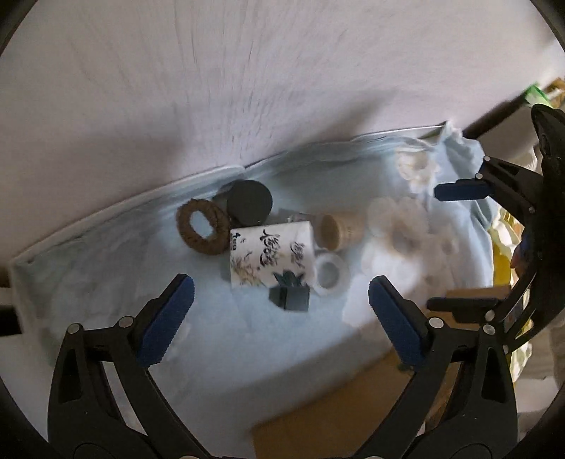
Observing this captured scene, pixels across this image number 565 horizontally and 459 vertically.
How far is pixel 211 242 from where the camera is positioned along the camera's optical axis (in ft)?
0.524

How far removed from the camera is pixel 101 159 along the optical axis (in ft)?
0.308

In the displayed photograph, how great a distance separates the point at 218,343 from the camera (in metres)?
0.152

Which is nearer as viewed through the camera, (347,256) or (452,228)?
(347,256)

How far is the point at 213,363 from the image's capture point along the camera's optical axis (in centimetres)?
14.7

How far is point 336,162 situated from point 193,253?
0.179 metres

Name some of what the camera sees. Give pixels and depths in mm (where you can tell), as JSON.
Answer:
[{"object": "white tape roll", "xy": [330, 275], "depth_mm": 186}, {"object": "black round lid", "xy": [249, 203], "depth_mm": 162}, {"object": "brown ring", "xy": [203, 231]}, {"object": "beige spool", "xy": [339, 231], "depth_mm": 187}, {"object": "white printed tissue pack", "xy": [270, 260], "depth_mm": 154}, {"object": "white wall", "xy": [247, 88], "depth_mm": 101}]

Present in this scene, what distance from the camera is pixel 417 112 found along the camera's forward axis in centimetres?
19.8

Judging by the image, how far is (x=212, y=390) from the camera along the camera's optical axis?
141 mm

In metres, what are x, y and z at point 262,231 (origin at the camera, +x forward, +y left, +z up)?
(0.154, 0.013, -0.003)

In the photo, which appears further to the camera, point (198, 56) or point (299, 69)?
point (299, 69)

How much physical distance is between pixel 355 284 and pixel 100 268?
0.233m

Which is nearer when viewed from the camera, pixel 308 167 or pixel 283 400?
pixel 283 400

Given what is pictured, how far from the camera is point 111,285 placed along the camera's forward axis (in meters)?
0.134

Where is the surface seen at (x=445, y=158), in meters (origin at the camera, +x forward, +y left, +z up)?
(0.274, -0.279, 0.118)

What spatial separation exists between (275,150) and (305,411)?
243 millimetres

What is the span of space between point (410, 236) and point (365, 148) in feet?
0.410

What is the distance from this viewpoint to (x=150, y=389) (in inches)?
1.51
